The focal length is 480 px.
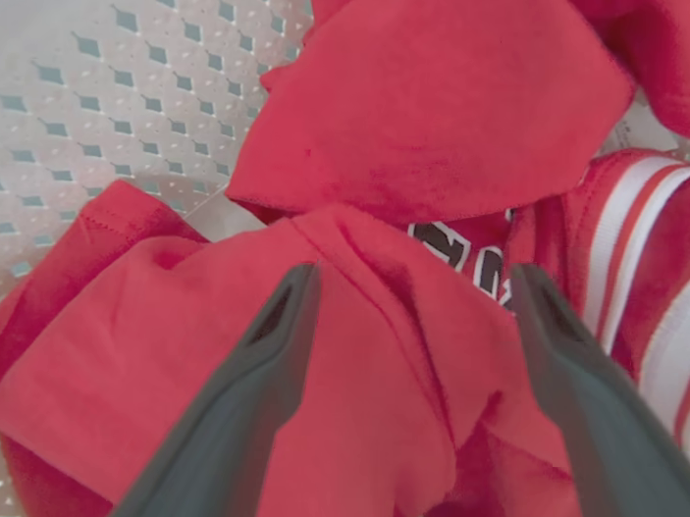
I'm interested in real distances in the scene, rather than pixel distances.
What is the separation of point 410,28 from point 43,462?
16.7 cm

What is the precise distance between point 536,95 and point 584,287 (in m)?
0.06

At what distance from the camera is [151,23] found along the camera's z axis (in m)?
0.14

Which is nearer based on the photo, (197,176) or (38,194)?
(38,194)

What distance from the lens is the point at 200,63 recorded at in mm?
163

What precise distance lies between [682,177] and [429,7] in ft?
0.28

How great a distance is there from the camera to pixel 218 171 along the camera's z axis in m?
0.22

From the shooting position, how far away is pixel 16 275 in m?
0.19

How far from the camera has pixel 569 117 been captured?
0.11 m

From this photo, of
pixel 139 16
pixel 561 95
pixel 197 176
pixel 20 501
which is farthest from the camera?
pixel 197 176

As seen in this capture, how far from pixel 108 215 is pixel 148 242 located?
0.04 m

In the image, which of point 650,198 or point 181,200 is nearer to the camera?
point 650,198

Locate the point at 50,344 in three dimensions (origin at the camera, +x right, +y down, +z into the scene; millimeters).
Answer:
(-80, 23, 148)

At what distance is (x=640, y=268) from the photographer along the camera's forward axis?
119 mm

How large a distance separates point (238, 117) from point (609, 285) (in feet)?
0.49

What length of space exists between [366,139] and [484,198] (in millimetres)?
37

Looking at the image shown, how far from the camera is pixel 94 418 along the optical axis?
0.14 m

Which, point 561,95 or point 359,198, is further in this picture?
point 359,198

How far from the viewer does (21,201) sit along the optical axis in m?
0.17

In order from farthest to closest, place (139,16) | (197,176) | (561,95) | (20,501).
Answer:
(197,176)
(20,501)
(139,16)
(561,95)

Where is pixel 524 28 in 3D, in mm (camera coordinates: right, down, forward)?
(42, -54, 103)

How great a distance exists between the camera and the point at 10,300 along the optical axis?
18.4cm

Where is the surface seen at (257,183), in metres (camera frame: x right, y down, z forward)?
(-0.028, -0.024, 0.161)
